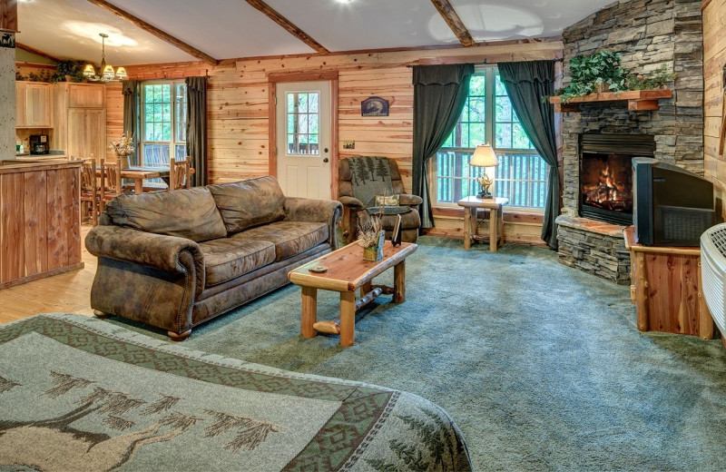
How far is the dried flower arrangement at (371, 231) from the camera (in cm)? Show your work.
Edge pixels: (369, 215), (369, 247)
Real size: about 22.3 cm
Apparent size = 247 - 215 = 32 px
Focal length: about 590 px
Depth = focal length * real size / apparent size = 590 * 22.3 / 32 = 411.2 cm
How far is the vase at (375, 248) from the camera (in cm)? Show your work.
Edge pixels: (381, 230), (378, 261)
Real size: about 21.3 cm
Apparent size = sqrt((381 - 378)^2 + (261 - 230)^2) = 31 px
Depth = focal length * real size / apparent size = 590 * 21.3 / 31 = 405.4 cm
